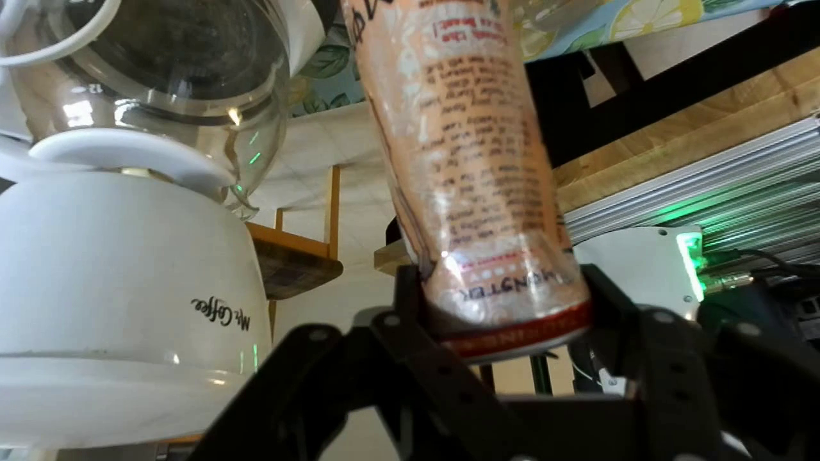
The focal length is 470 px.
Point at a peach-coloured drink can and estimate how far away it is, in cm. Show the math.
Position in the image: (442, 74)
Endpoints: (391, 189), (544, 148)
Size in pixels = sqrt((544 - 391)^2 + (189 - 148)^2) = 158 px
Actual size: about 5.1 cm
Distance from the camera = focal length * actual size / size in pixels = 470 * 5.1 / 158 = 15.2 cm
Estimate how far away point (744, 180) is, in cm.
45.9
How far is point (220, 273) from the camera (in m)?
0.202
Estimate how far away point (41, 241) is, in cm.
17.4
